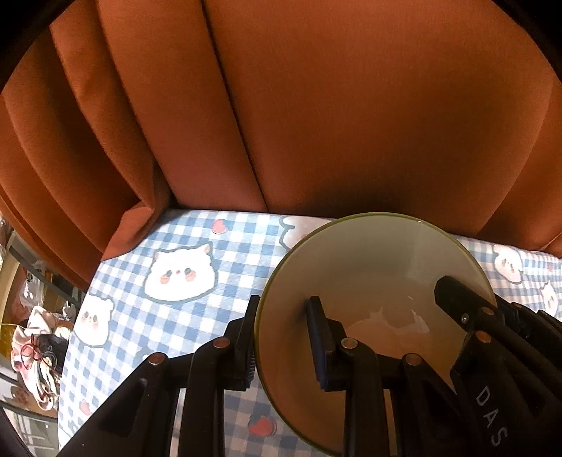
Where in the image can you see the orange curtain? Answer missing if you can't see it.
(316, 105)
